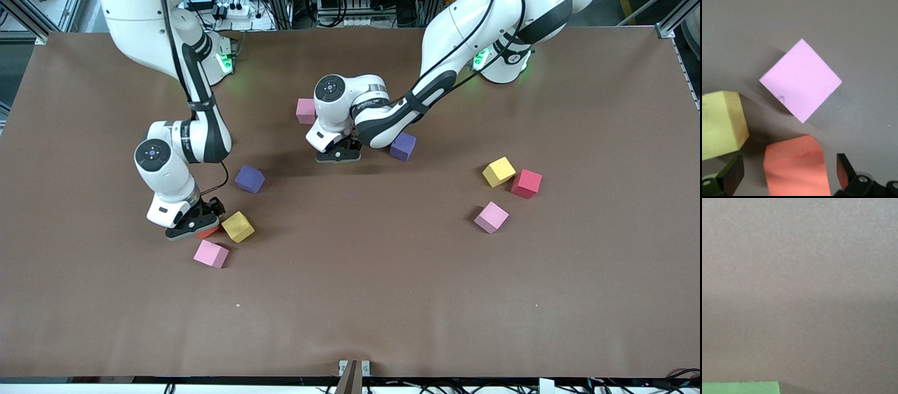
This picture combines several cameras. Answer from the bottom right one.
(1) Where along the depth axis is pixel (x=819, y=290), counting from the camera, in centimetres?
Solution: approximately 16.9 centimetres
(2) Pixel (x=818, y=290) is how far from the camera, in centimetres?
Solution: approximately 16.9 centimetres
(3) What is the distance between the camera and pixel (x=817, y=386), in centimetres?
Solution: approximately 17.5 centimetres
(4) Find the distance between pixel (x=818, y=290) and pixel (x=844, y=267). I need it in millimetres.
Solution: approximately 15 millimetres
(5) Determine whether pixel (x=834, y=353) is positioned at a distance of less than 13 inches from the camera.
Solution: yep
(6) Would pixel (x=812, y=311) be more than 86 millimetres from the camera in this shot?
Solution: yep
